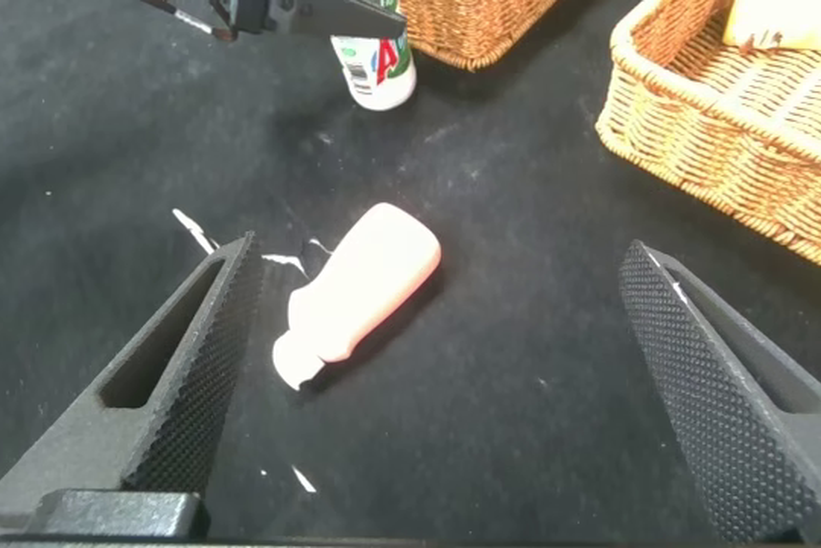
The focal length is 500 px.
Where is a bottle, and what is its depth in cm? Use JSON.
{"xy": [385, 259], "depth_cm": 28.3}
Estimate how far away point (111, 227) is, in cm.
37.8
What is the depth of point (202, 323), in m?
0.10
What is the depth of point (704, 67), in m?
0.31
